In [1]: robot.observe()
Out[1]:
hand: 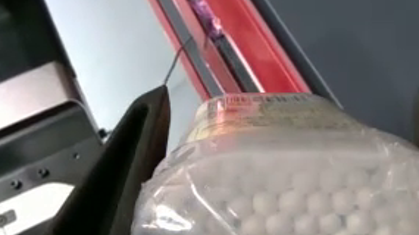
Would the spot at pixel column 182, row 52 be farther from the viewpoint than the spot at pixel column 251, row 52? Yes
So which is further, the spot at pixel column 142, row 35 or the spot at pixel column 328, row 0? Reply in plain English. In this photo, of the spot at pixel column 142, row 35 and the spot at pixel column 328, row 0, the more distant one is the spot at pixel column 142, row 35.
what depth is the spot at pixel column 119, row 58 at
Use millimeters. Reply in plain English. Looking through the camera, the spot at pixel column 119, row 58 is about 1501 mm away.
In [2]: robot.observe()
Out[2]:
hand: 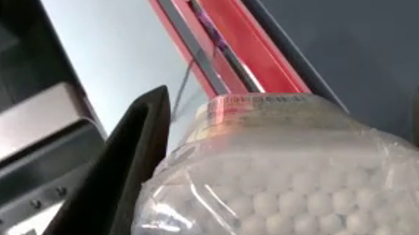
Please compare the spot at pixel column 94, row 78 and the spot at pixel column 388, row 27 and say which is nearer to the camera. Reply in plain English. Of the spot at pixel column 94, row 78 and the spot at pixel column 388, row 27, nearest the camera position is the spot at pixel column 388, row 27.
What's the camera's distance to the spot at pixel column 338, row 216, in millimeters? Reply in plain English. The spot at pixel column 338, row 216 sits 81 mm from the camera.
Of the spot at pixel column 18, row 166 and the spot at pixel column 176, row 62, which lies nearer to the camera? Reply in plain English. When the spot at pixel column 18, row 166 and the spot at pixel column 176, row 62 are compared by distance to the camera, the closer is the spot at pixel column 18, row 166.
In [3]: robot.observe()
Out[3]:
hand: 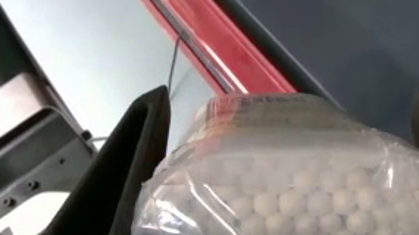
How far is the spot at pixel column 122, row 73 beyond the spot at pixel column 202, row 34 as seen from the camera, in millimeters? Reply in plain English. The spot at pixel column 122, row 73 is farther from the camera than the spot at pixel column 202, row 34 by 1170 mm.
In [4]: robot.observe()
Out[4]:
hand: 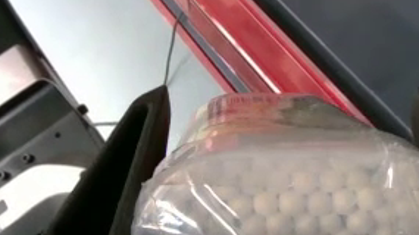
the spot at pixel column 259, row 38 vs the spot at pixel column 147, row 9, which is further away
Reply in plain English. In terms of distance to the camera, between the spot at pixel column 259, row 38 and the spot at pixel column 147, row 9 the larger belongs to the spot at pixel column 147, row 9.
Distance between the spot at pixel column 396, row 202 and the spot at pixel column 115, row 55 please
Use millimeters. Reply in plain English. The segment joining the spot at pixel column 396, row 202 and the spot at pixel column 115, row 55 has a length of 1448 mm.
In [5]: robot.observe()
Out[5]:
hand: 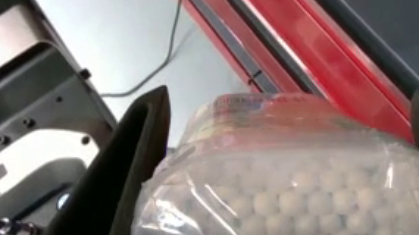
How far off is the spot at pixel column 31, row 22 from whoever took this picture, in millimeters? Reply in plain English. Seen from the camera, the spot at pixel column 31, row 22 lies at a depth of 458 mm.
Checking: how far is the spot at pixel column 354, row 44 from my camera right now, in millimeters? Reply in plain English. In this image, the depth of the spot at pixel column 354, row 44 is roughly 217 mm.
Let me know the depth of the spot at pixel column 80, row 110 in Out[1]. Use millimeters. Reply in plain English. The depth of the spot at pixel column 80, row 110 in Out[1] is 484 mm.
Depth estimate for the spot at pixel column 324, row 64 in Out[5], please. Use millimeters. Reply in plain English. From the lens, the spot at pixel column 324, row 64 in Out[5] is about 226 mm away.
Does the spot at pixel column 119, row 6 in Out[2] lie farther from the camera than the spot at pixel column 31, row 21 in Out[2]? Yes
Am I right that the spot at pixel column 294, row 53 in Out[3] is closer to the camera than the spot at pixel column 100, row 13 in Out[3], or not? Yes
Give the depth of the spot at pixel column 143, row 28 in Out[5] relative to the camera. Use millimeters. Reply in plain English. In camera coordinates, the spot at pixel column 143, row 28 in Out[5] has a depth of 1426 mm.
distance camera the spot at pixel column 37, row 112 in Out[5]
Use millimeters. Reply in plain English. From the look of it, the spot at pixel column 37, row 112 in Out[5] is 442 mm from the camera.
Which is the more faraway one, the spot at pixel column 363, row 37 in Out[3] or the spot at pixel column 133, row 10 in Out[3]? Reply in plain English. Between the spot at pixel column 363, row 37 in Out[3] and the spot at pixel column 133, row 10 in Out[3], the object deeper in the scene is the spot at pixel column 133, row 10 in Out[3].
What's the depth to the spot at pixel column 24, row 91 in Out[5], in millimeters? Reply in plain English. The camera sees the spot at pixel column 24, row 91 in Out[5] at a depth of 446 mm.
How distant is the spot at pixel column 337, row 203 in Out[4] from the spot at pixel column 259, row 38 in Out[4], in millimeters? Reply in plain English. A string stretched from the spot at pixel column 259, row 38 in Out[4] to the spot at pixel column 337, row 203 in Out[4] would measure 191 mm.
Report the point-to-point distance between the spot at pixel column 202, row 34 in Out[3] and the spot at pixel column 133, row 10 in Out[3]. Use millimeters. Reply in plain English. The segment joining the spot at pixel column 202, row 34 in Out[3] and the spot at pixel column 133, row 10 in Out[3] has a length of 1278 mm.
